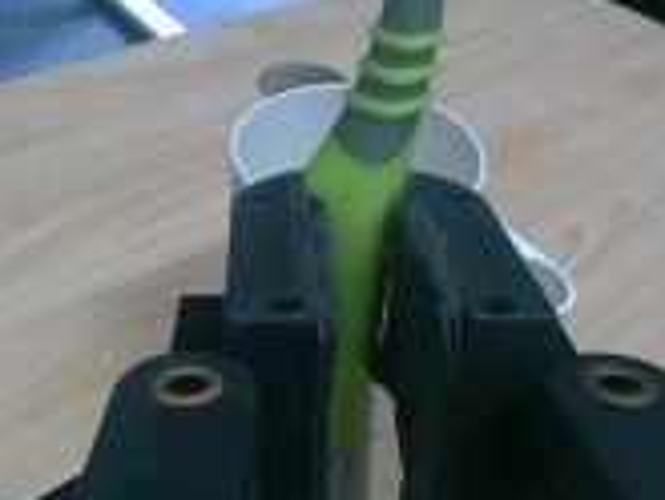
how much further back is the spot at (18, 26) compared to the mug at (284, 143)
147.3 cm

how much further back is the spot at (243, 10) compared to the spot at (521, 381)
180.8 cm

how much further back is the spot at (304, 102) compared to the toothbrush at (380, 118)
18.5 cm

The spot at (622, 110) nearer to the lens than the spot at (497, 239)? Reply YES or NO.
NO

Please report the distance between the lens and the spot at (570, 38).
55.5 cm

